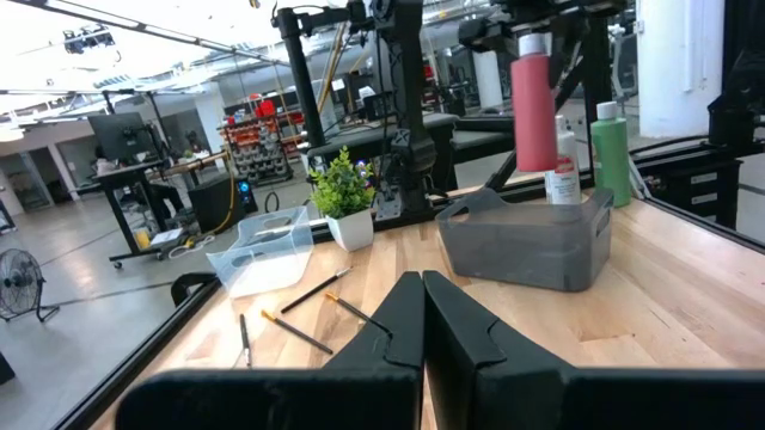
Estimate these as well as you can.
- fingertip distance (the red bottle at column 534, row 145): 413 mm
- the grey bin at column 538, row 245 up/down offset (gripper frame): down 123 mm
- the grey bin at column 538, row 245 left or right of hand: right
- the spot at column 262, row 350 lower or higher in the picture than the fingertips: lower
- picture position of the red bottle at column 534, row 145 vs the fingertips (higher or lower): higher
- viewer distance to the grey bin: 438 mm
